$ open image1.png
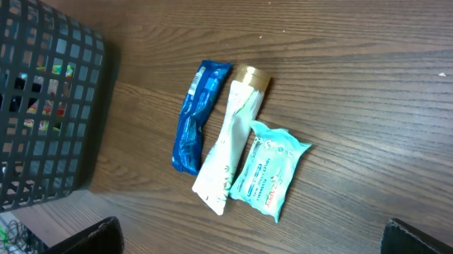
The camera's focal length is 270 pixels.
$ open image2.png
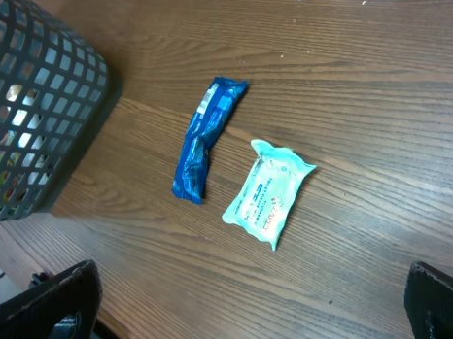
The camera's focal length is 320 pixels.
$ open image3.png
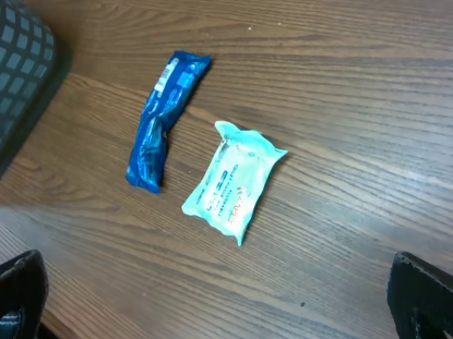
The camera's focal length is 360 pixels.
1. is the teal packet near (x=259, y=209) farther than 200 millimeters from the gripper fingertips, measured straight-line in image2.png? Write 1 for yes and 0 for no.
1
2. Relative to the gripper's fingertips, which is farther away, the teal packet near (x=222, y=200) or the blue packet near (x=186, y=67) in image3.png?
The blue packet
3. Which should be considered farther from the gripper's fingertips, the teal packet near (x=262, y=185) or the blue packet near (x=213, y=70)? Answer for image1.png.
The blue packet
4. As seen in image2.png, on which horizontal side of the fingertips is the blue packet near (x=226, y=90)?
Left
